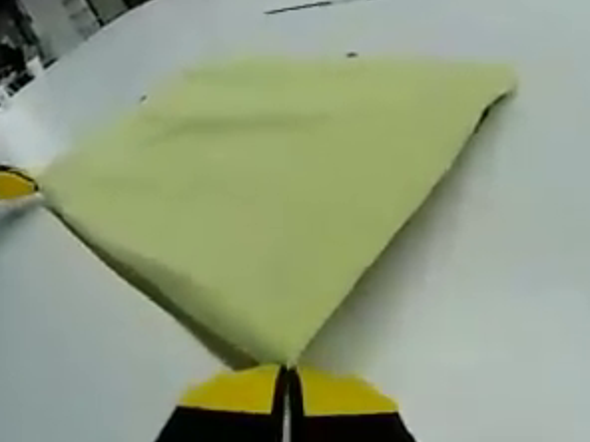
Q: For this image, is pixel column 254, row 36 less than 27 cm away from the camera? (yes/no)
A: No
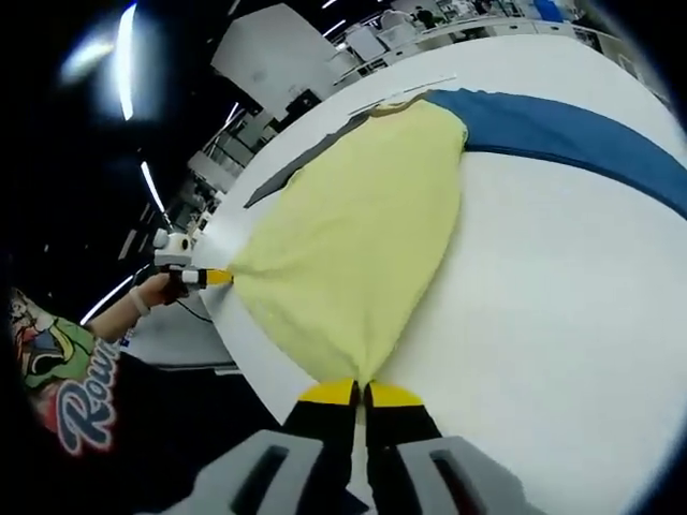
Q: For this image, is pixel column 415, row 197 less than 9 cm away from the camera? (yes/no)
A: No
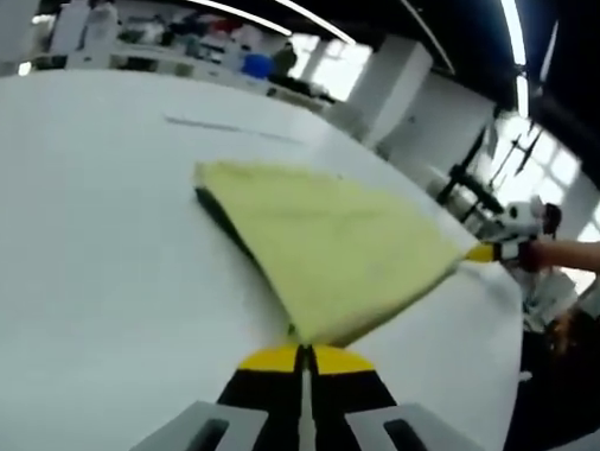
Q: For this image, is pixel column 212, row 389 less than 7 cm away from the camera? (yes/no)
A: No
